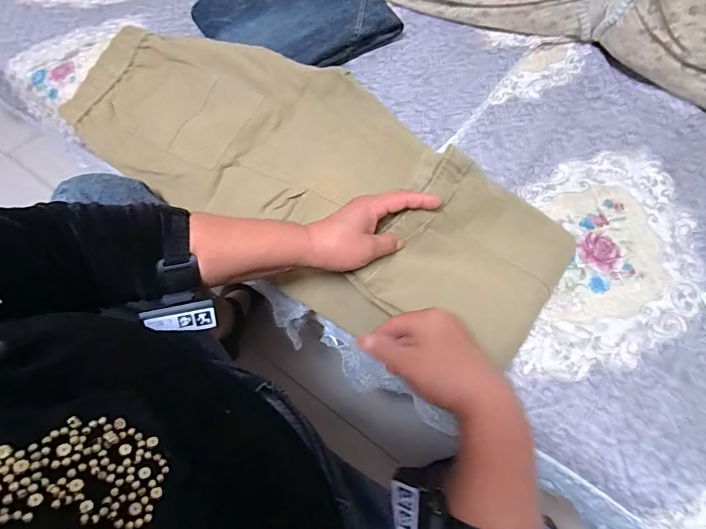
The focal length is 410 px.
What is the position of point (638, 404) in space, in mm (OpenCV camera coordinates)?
(292, 143, 420)

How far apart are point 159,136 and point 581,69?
0.674 meters

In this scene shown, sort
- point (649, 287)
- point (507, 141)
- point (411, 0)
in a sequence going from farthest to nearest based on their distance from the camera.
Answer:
point (411, 0), point (507, 141), point (649, 287)

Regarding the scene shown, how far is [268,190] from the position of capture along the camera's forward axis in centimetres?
56.0

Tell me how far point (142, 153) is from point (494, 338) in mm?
551

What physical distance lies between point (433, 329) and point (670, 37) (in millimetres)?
569

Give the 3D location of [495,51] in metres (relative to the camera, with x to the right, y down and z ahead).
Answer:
(0.237, -0.356, 0.686)

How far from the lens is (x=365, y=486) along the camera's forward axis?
0.426 m

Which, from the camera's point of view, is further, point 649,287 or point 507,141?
point 507,141

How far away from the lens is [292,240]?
40.2cm

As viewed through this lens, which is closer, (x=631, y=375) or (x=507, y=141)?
(x=631, y=375)

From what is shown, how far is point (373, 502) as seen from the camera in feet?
1.346

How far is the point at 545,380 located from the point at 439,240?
188mm

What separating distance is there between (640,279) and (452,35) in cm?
50.2

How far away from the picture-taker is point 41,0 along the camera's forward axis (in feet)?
2.863

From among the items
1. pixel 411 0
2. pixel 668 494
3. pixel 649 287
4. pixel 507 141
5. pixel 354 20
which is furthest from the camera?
pixel 411 0

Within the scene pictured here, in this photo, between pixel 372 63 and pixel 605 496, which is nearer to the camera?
pixel 605 496

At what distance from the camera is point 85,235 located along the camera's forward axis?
328 millimetres

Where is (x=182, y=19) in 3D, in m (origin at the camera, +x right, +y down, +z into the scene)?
(-0.326, -0.468, 0.786)

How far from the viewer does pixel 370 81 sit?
67.4 centimetres

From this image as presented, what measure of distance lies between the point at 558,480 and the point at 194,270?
0.440 metres

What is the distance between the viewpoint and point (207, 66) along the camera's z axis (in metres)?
0.646

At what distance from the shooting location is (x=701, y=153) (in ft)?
1.884
